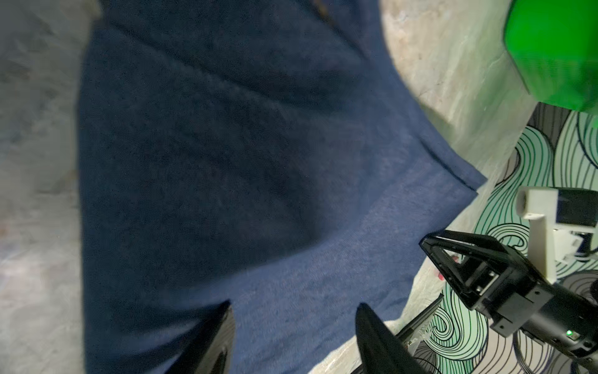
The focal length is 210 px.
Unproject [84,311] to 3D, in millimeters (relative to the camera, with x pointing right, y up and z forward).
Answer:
(-95, -50, 95)

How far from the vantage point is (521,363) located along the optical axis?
0.547 metres

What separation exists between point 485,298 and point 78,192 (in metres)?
0.330

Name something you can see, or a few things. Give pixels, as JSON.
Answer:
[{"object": "blue cloth", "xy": [226, 162]}]

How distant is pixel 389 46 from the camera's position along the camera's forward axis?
5.61 inches

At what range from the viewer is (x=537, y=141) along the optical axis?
519 mm

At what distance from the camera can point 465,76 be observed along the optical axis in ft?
0.734

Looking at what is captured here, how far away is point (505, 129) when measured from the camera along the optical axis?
39.4 cm

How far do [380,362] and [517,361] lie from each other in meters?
0.825

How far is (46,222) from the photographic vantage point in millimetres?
79

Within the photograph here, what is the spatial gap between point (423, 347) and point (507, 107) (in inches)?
29.40

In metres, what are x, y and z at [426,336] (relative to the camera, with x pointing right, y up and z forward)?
(0.454, -0.461, 0.717)

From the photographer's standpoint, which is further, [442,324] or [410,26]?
[442,324]

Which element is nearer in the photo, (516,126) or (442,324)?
(516,126)

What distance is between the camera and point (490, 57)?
9.52 inches

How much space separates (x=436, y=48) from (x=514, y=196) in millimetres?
608

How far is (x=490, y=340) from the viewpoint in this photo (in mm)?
591

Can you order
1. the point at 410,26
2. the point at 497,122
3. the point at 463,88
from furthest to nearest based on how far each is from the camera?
1. the point at 497,122
2. the point at 463,88
3. the point at 410,26
